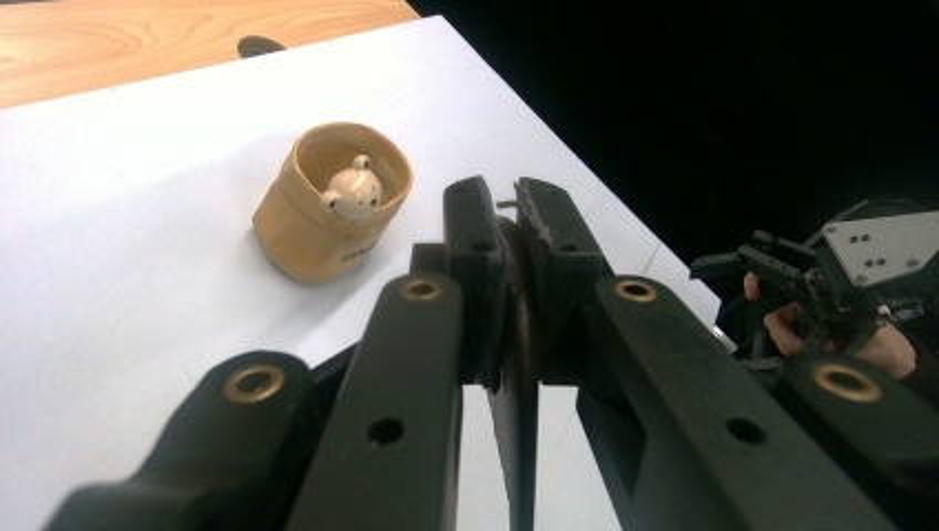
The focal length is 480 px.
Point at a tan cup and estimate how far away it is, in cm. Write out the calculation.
Pixel: (317, 244)
Edge pixels: (284, 270), (376, 132)
Size in pixels = √((376 − 284)² + (270 − 132)²) = 166 px
Real size ≈ 10.6 cm
Distance = focal length × real size / size in pixels = 480 × 10.6 / 166 = 30.7 cm
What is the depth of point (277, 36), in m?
0.45
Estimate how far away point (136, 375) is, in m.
0.24
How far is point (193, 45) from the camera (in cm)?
39.3
